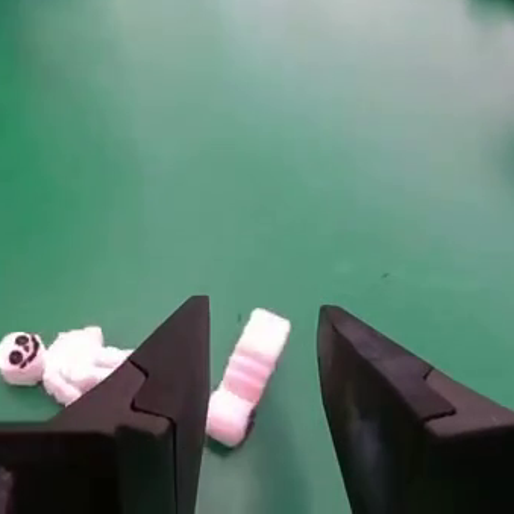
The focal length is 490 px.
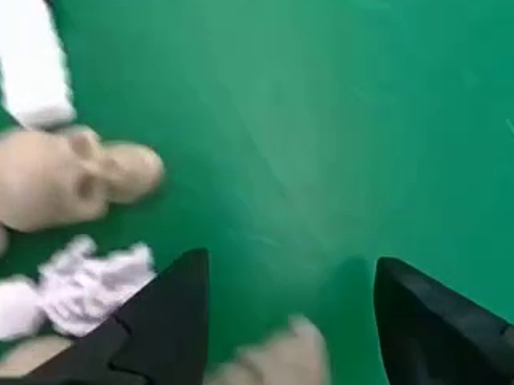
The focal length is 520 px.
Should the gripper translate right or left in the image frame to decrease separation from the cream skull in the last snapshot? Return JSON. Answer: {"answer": "left"}
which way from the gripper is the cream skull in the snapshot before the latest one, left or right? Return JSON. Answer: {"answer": "left"}
